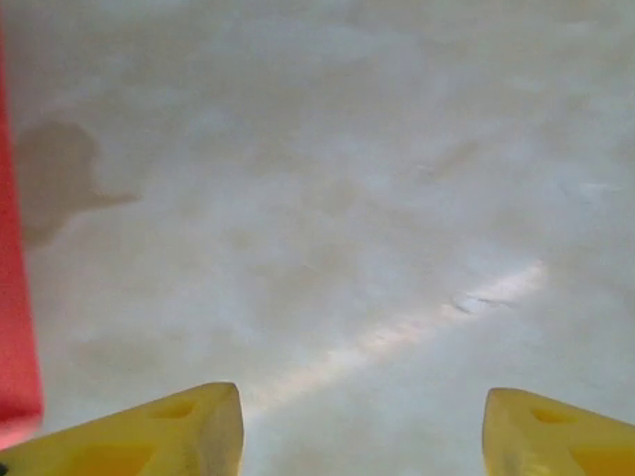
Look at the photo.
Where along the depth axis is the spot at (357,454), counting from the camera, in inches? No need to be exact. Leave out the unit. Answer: 7
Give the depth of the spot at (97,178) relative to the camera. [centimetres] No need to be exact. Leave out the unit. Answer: 15
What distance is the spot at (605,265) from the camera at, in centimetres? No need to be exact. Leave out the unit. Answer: 18
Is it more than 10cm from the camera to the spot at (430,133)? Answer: yes
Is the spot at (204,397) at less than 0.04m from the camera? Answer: no
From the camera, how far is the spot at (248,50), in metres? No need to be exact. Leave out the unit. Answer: 0.14
